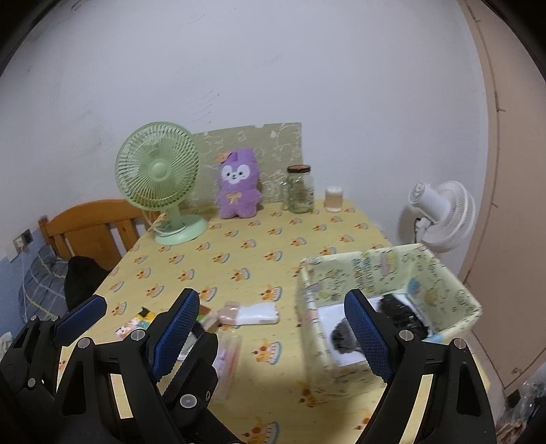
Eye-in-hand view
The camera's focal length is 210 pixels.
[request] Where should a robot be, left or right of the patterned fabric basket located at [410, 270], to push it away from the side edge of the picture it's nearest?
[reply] Right
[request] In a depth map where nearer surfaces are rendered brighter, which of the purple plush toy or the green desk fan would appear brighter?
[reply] The green desk fan
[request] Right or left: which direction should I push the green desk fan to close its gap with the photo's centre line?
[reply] Right
